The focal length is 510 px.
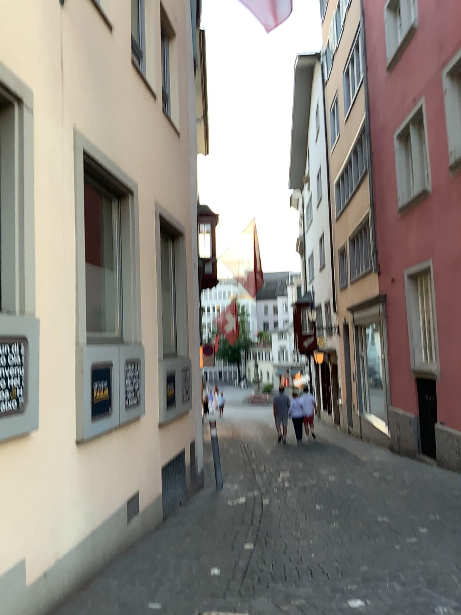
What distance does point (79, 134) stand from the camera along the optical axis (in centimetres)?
409

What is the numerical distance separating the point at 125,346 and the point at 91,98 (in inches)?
89.6

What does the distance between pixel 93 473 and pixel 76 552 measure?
0.58 meters

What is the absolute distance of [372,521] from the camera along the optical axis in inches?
190

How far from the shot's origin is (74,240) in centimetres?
386

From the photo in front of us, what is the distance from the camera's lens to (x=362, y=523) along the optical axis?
478cm

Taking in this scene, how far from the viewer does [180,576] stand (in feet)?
12.9

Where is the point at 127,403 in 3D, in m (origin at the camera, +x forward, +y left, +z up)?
(4.84, 0.97, -0.98)

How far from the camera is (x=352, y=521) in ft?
16.0

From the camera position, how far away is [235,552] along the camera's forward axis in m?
4.38

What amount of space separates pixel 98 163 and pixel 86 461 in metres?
2.53

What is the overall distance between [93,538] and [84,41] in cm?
411

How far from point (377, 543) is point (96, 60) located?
4920 mm

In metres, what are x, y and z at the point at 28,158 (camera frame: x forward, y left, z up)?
(3.28, 1.29, 0.92)

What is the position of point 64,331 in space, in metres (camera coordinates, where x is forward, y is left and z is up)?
(3.67, 1.19, -0.22)

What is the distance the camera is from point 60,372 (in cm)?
357

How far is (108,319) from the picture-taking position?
4758 millimetres
